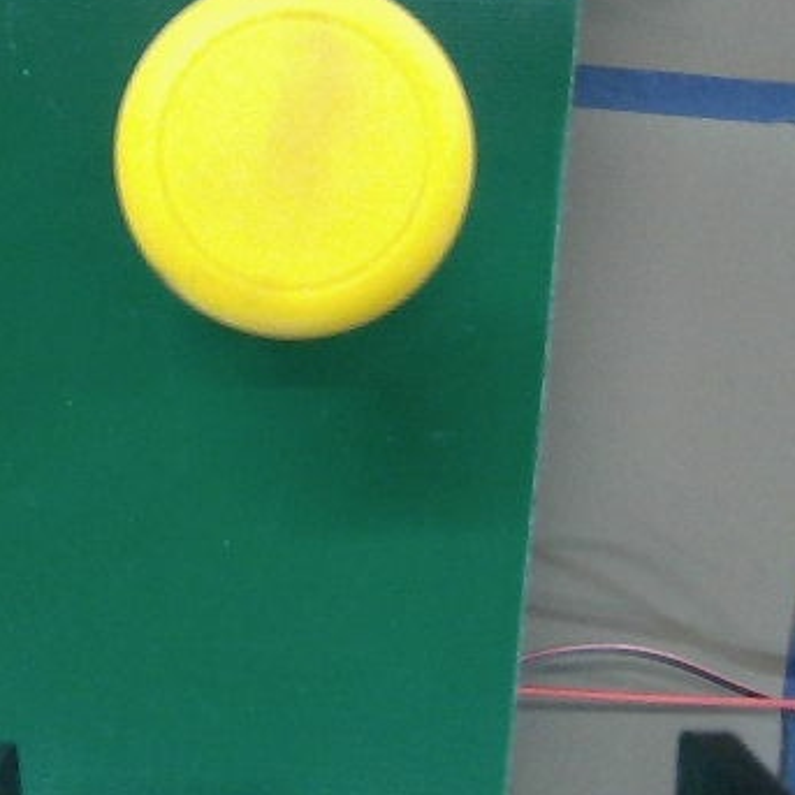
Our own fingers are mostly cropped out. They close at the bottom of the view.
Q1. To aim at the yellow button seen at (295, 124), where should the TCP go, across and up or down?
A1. left 7 mm, then up 92 mm

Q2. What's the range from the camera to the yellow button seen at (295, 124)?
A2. 142 mm

